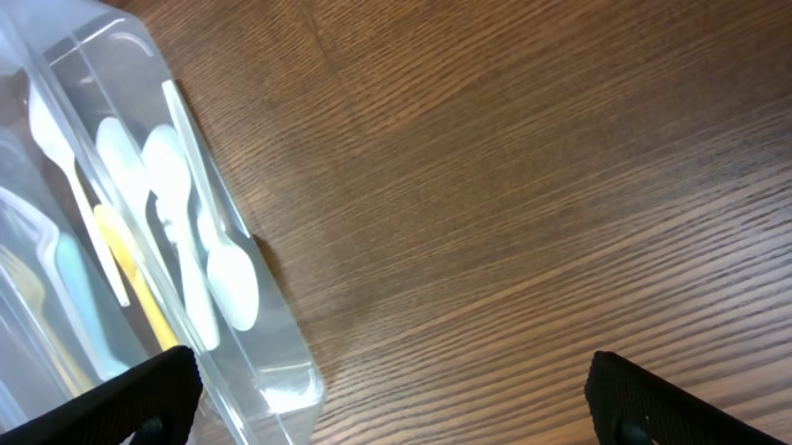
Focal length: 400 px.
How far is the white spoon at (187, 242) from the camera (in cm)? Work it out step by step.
Physical size ≈ 15.8 cm
Edge pixels: (155, 128), (217, 344)
Size in the image = √((217 − 155)² + (344 − 128)²) = 225 px
Distance = focal length × physical size ÷ size in the image = 400 × 15.8 ÷ 225 = 28.1 cm
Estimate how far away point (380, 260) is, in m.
0.260
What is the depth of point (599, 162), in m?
0.224
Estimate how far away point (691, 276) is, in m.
0.230
